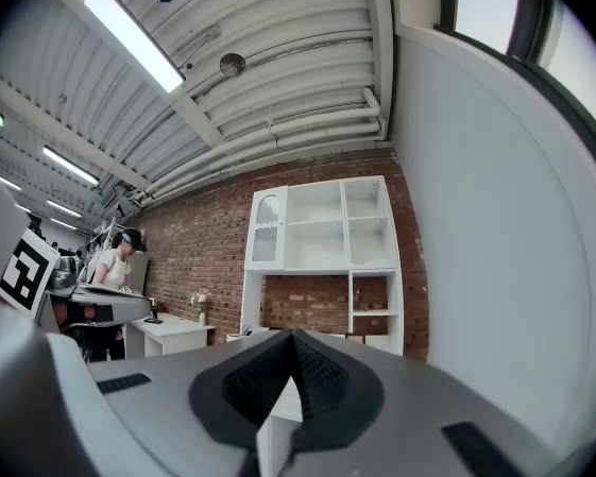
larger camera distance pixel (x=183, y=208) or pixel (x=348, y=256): Pixel (x=183, y=208).
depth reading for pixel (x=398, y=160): 1.37 m.
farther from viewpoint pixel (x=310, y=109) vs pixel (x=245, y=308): Pixel (x=310, y=109).
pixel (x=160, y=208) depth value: 2.35 m.
